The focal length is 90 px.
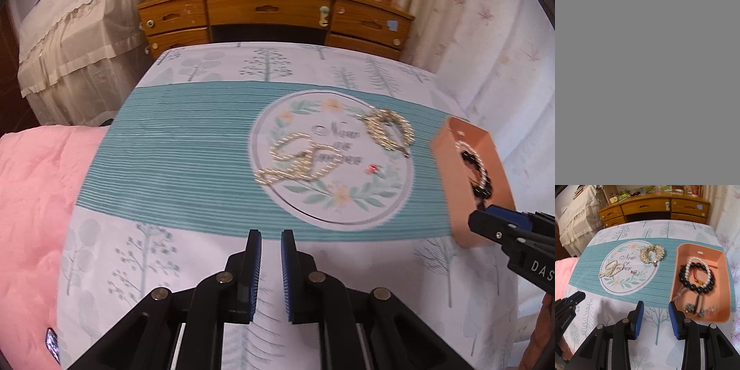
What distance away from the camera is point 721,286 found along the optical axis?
0.511 ft

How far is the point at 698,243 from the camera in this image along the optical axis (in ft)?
0.808

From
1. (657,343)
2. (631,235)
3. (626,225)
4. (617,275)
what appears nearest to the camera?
(657,343)

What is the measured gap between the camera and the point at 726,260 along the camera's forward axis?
0.641 ft

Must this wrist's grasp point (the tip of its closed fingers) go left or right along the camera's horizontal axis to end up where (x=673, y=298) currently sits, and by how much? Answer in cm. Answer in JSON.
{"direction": "right", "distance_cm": 3.8}

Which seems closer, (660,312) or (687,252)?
(660,312)

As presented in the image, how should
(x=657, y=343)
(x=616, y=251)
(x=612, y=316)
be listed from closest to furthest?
(x=657, y=343) → (x=612, y=316) → (x=616, y=251)

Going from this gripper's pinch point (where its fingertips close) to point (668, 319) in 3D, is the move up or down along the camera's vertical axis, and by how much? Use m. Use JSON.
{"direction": "down", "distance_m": 0.046}

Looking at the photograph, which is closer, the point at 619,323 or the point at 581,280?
the point at 619,323

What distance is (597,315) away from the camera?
0.203 meters

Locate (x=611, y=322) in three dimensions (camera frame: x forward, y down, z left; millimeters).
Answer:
(187, 112, 95)

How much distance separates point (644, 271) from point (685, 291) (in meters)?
0.116

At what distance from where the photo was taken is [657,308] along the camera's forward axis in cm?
18.3

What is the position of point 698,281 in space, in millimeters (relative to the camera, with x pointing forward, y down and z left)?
(179, 8, -119)

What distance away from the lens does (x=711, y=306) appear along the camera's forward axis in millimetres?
154

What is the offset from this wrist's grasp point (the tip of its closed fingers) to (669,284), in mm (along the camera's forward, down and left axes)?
(77, -27, -40)

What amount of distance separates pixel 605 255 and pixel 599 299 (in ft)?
0.571

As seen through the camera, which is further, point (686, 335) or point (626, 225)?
point (626, 225)

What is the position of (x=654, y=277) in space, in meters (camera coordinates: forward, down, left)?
(0.219, 0.001, -0.017)

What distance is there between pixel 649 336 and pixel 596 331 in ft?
0.453

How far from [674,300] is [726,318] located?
4.68 inches

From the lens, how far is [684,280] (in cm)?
17.4

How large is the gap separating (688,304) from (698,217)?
0.831 metres

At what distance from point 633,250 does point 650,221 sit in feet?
0.680

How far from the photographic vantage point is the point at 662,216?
2.292 ft

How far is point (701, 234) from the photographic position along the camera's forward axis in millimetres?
268

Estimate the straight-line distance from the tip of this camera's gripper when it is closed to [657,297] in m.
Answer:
0.069
